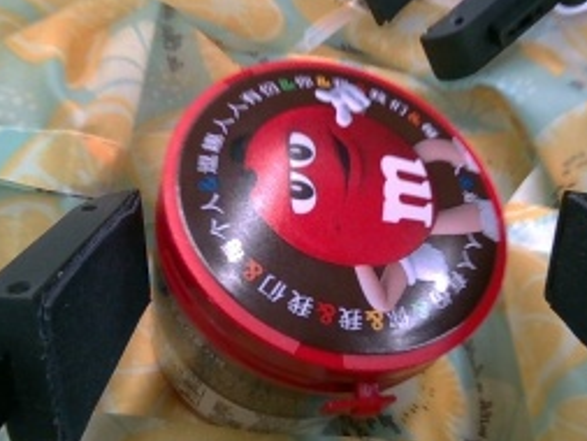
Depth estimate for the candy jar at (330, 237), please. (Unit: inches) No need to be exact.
~3 inches
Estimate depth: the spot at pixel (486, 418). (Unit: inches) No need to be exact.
~6 inches
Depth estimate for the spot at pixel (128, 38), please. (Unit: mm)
~131 millimeters
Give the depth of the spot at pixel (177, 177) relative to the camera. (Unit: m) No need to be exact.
~0.08 meters
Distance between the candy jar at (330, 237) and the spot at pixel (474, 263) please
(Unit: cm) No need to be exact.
~3 centimeters
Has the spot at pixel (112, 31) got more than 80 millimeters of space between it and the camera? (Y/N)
Y
